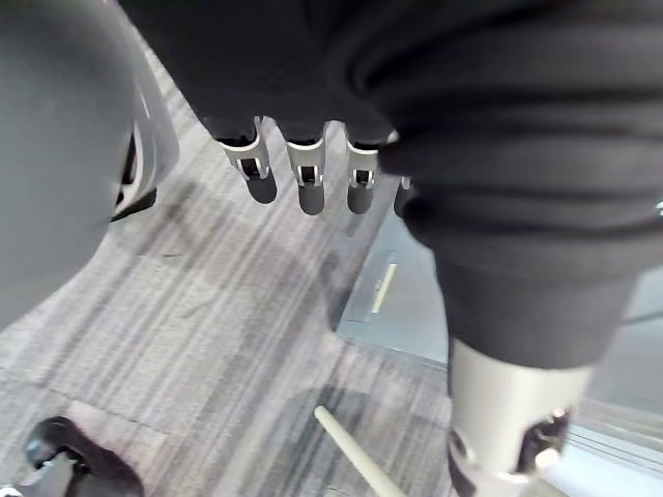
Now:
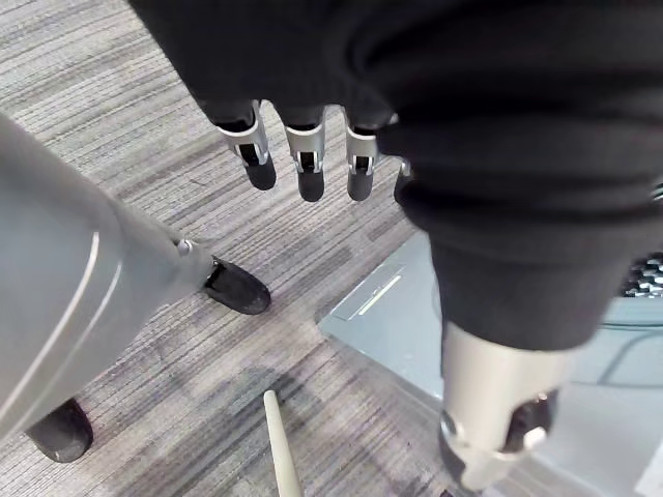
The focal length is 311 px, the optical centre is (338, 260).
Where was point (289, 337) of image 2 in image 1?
[315, 353]
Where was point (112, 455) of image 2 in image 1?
out of view
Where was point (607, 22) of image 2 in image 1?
on the gripper
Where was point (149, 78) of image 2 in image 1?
hidden
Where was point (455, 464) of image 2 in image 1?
on the gripper
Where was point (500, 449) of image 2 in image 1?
on the gripper
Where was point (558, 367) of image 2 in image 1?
on the gripper
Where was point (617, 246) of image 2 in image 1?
on the gripper
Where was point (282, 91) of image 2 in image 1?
on the gripper
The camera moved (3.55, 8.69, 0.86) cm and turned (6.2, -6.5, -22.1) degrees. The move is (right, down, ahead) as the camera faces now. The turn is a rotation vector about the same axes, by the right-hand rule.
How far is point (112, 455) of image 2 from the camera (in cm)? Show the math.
Same point in image 1: out of view, so can't triangulate
Depth by eye ≈ 50.0 cm
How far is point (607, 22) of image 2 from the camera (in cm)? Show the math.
Same point in image 1: it moves with the camera, so can't triangulate
Depth by eye ≈ 3.5 cm
